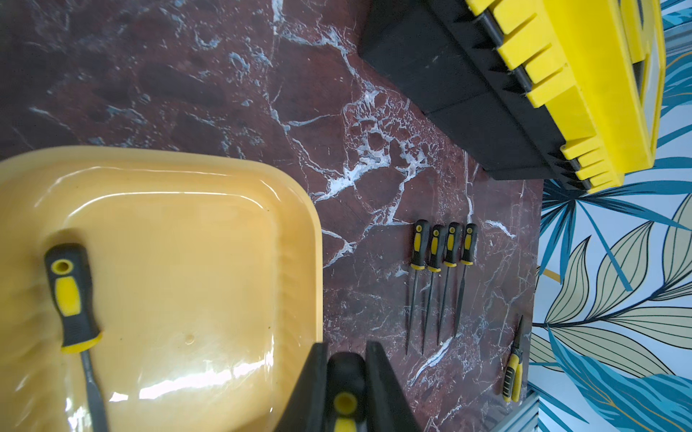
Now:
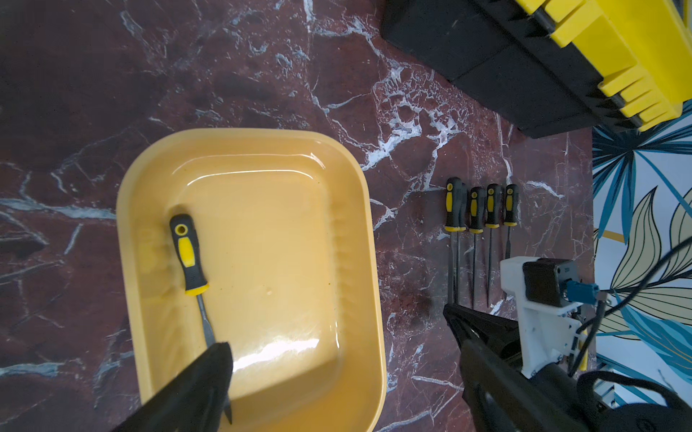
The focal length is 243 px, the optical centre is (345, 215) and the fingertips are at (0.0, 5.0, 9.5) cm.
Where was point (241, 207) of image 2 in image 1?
[161, 235]
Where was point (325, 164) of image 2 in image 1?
[276, 195]
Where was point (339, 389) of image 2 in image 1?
out of view
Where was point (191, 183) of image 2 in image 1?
[90, 202]
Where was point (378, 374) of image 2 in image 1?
out of view
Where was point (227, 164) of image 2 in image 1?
[147, 183]
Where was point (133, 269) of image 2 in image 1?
out of view
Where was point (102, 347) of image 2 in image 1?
out of view
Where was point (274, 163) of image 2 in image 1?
[213, 185]
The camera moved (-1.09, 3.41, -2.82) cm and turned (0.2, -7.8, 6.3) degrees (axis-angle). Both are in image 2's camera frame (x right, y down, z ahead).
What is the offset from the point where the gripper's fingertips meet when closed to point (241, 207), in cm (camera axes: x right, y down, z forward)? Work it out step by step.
Match in image 1: (161, 235)
Lens distortion: small
Corrected for the turn = (161, 235) rotated by (-0.2, 7.8, -6.3) degrees = (211, 251)
Disparity in y = 251 - 207 = 44 px
Pixels from centre = 251 - 215 = 36 px
Depth = (focal length * move down - pixels from centre * move ahead) / disparity = (243 * 3.41 - 36 * (-2.82)) / 44 = (828.63 - (-101.52)) / 44 = 930.15 / 44 = 21.1 cm
Right of the camera = (x - centre x) * depth / focal length = (241 - 345) * 21.1 / 243 = -9.0 cm
Down from the camera = (y - centre y) * depth / focal length = (207 - 215) * 21.1 / 243 = -0.7 cm
From the fingertips = (right, down, depth) - fingertips = (-9.0, -0.7, 21.1) - (0.0, 5.0, 9.5) = (-9.0, -5.7, 11.6) cm
If I closed now, would that point be between the fingertips? no
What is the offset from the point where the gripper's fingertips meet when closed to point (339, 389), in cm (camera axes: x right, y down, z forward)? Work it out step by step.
Match in image 1: out of view, so can't triangulate
Depth by eye ≈ 24.2 cm
Right of the camera ≈ -0.6 cm
Down from the camera ≈ 16.3 cm
From the fingertips = (right, down, depth) - fingertips = (-0.6, 16.3, 24.2) - (0.0, 5.0, 9.5) = (-0.6, 11.3, 14.7) cm
If I closed now, would that point be between the fingertips? no
